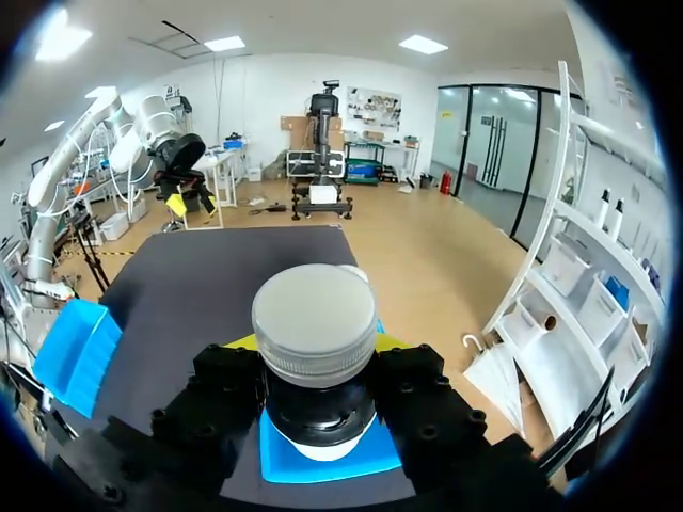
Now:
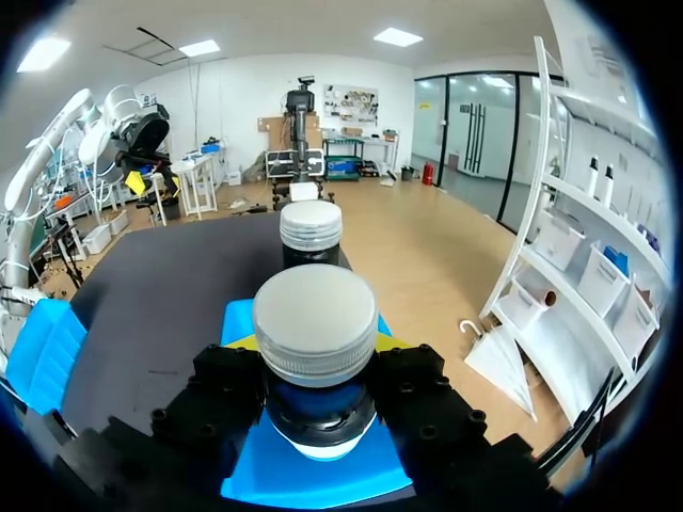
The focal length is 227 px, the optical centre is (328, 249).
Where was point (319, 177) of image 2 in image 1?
[339, 180]
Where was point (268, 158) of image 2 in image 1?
[289, 157]
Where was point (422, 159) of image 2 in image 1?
[441, 167]
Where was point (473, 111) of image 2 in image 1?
[494, 124]
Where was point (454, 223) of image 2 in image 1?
[467, 235]
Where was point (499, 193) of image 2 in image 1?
[515, 209]
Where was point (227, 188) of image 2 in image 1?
[247, 184]
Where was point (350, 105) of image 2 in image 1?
[373, 108]
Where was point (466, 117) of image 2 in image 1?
[487, 130]
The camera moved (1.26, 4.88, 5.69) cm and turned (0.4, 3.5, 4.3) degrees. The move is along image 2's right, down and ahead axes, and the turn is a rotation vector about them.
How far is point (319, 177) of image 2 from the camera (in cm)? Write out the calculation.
Same point in image 1: (339, 180)
Lens distortion: small
With the camera's turn undone = (339, 180) rotated by (-0.4, -3.5, -4.3) degrees = (320, 182)
Disparity in y = 182 - 177 = 5 px, too small to triangulate
Depth by eye ≈ 367.9 cm
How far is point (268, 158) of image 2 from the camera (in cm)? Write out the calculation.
Same point in image 1: (289, 157)
Lens distortion: too large to triangulate
Depth by eye ≈ 325.6 cm
